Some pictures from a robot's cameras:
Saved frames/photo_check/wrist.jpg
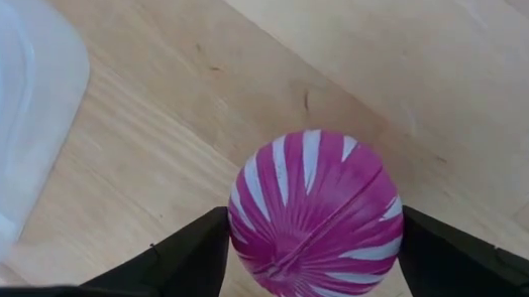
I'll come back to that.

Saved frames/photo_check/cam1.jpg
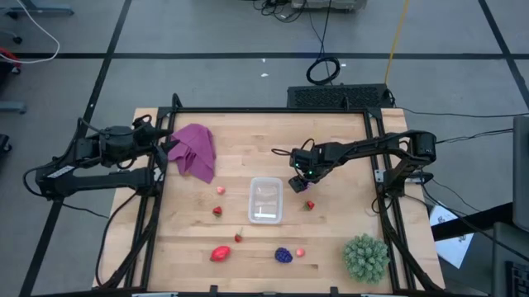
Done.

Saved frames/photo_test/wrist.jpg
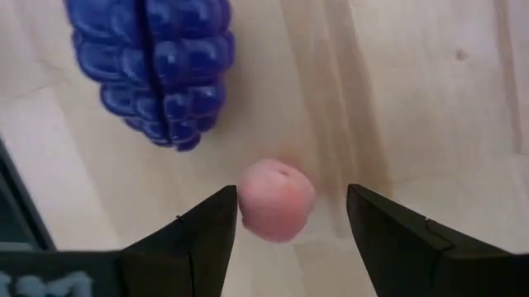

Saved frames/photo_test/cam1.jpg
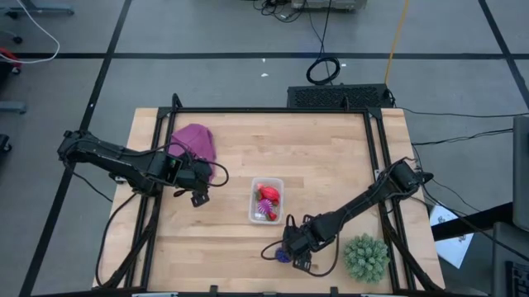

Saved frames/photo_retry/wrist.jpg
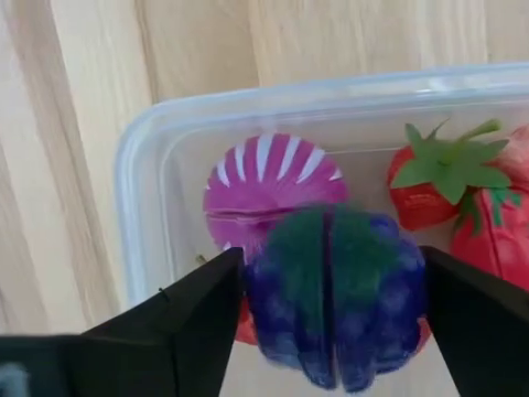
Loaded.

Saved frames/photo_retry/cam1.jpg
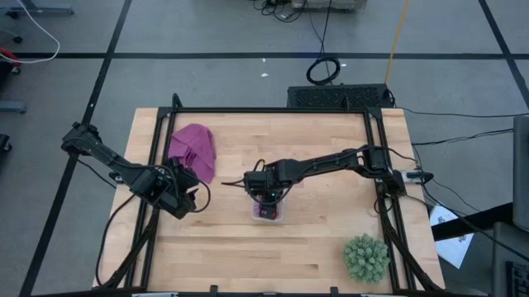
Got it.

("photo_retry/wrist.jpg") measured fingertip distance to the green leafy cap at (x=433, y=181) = 45 mm
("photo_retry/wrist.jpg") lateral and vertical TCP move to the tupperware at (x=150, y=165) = left: 79 mm / up: 11 mm
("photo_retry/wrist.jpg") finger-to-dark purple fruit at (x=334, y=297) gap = 26 mm
